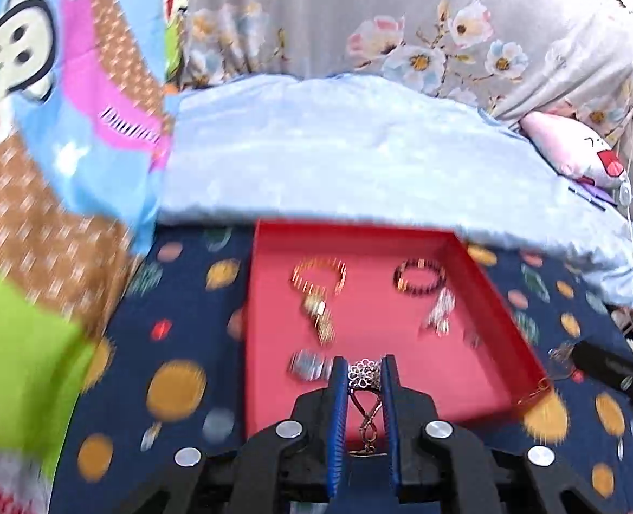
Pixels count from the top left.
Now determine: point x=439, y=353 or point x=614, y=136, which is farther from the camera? point x=614, y=136
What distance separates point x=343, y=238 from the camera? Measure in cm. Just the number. 38.1
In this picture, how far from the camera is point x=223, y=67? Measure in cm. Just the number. 99.1
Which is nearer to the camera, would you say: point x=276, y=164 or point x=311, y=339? point x=311, y=339
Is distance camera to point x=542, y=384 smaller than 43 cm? yes
